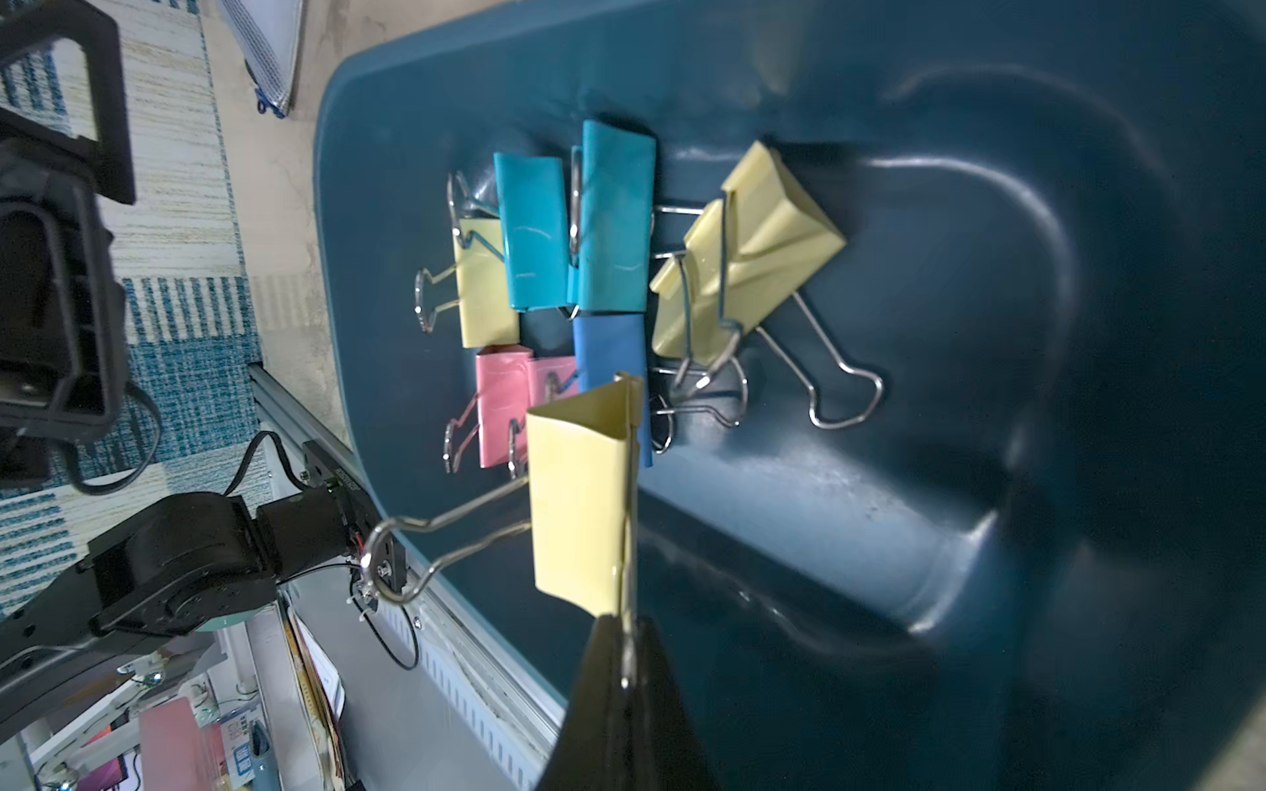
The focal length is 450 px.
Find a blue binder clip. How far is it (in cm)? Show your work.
Pixel: (613, 163)
Edge pixels: (570, 214), (651, 219)
Size in the image = √((651 − 570)² + (219 − 214)²) = 81 px
True size ≈ 2.6 cm
Depth = focal length × true size ÷ size in the image = 450 × 2.6 ÷ 81 = 14.4 cm
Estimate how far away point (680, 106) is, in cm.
11.8
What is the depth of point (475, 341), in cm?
20.0
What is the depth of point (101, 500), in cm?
53.7
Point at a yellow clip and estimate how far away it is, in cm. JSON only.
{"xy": [582, 430], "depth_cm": 10.4}
